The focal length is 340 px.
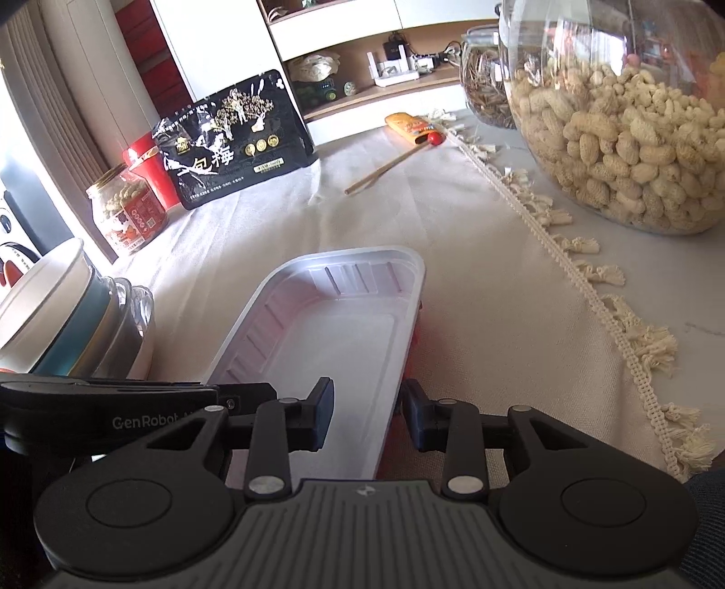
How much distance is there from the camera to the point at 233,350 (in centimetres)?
17.2

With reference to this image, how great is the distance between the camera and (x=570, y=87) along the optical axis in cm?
17.5

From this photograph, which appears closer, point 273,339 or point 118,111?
point 273,339

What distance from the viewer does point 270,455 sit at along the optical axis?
0.065m

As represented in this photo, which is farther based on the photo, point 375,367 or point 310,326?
point 310,326

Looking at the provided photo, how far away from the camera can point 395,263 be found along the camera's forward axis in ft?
0.612

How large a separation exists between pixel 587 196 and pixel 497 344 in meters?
0.162

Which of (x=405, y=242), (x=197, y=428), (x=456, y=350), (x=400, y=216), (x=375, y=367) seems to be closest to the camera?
(x=197, y=428)

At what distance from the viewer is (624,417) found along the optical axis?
0.131 m

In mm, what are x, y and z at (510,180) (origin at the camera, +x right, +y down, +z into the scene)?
(144, -125, 300)

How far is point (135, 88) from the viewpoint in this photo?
104.7 cm

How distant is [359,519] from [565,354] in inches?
6.58

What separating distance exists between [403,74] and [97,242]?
1.676 meters

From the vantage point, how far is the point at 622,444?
12.2 centimetres

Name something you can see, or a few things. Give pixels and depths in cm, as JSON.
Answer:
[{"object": "small peanut jar", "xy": [127, 213], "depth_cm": 43.0}]

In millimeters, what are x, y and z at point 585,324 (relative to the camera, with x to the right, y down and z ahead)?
(135, 12, 176)

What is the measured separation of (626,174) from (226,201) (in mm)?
506

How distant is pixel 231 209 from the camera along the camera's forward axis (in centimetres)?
44.5
